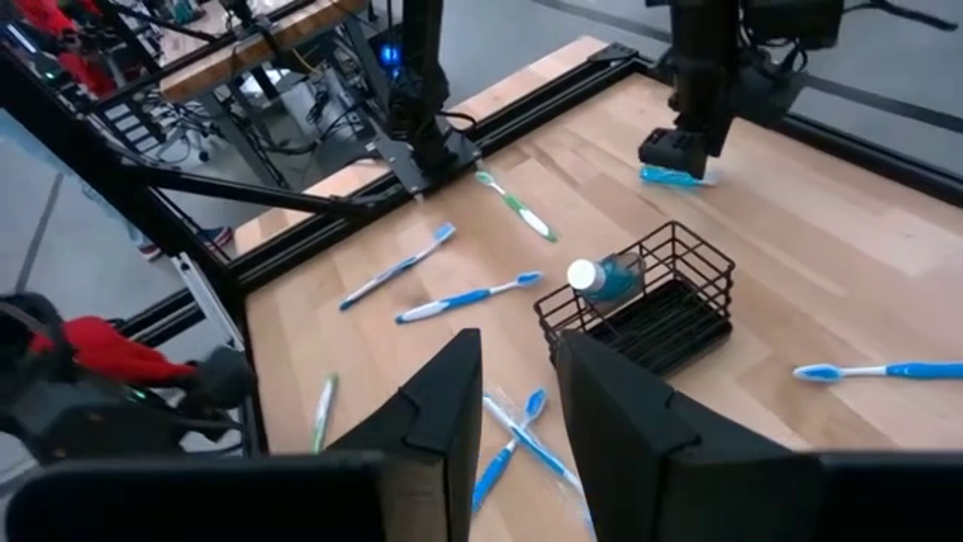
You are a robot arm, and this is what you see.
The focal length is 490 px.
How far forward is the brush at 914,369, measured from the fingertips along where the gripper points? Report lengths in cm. 23.6
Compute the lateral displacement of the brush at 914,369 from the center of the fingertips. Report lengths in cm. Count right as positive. 33.4
